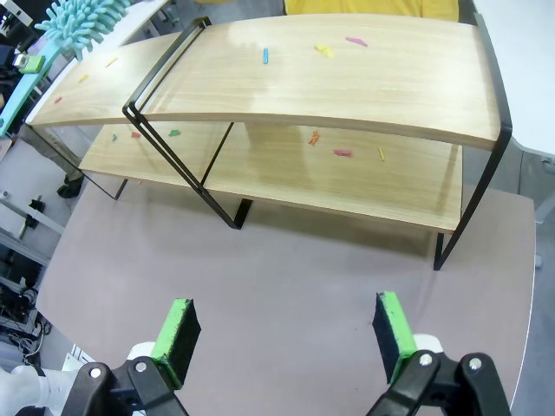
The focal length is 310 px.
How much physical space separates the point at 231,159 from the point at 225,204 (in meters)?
0.185

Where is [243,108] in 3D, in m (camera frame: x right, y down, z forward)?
(-0.036, -0.108, 0.307)

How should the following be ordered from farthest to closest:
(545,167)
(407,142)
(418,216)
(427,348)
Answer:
1. (545,167)
2. (407,142)
3. (418,216)
4. (427,348)

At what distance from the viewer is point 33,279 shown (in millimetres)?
1744

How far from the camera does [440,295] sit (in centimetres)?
47.4

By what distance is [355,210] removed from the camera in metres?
0.417

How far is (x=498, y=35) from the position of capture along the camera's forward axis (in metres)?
0.716

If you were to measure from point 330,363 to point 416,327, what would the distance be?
156 mm

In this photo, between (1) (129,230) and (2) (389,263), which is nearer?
(2) (389,263)

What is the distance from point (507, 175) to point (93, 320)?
5.291ft

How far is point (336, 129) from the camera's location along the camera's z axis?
0.488 meters

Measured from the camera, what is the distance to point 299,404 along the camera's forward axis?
0.458 meters

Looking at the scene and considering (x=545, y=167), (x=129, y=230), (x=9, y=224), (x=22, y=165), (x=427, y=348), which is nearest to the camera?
(x=427, y=348)

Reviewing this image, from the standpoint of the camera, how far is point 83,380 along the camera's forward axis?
7.7cm

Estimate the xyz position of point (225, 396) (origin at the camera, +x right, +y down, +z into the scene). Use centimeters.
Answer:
(-9.4, 32.8, 49.4)

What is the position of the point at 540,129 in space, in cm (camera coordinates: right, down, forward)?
(64.2, -20.7, 55.3)

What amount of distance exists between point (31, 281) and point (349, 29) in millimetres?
2438

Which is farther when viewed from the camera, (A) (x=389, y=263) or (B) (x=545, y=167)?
(B) (x=545, y=167)

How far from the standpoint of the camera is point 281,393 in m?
0.476

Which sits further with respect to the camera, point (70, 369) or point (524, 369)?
point (524, 369)

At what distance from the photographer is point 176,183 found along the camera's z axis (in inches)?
21.09

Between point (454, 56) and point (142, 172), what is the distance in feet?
1.828

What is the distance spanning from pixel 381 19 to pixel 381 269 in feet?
1.317
